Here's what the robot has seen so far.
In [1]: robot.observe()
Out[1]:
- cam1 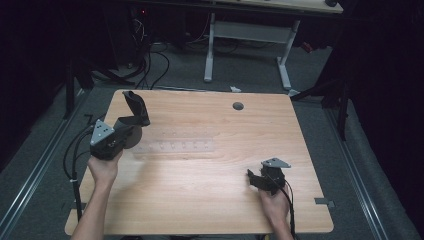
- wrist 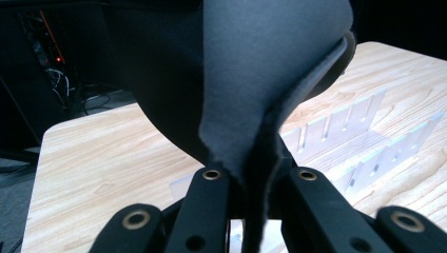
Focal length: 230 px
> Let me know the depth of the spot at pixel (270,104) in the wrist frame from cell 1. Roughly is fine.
0.08 m.
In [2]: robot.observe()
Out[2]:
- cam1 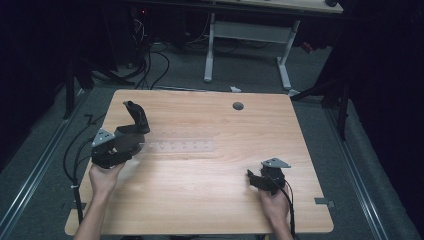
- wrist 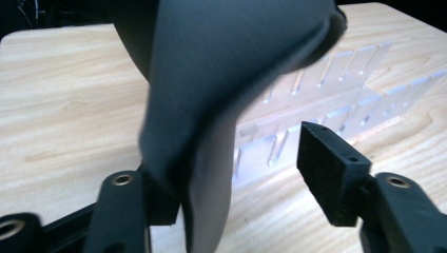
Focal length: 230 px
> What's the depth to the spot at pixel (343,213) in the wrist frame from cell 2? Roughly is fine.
0.08 m.
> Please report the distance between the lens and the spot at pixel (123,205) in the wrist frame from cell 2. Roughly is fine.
0.06 m.
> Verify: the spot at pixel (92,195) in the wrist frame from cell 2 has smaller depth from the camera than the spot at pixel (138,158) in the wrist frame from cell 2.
Yes.
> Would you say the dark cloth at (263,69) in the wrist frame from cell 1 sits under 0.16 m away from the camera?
Yes.
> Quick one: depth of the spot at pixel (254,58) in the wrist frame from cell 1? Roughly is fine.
0.07 m.
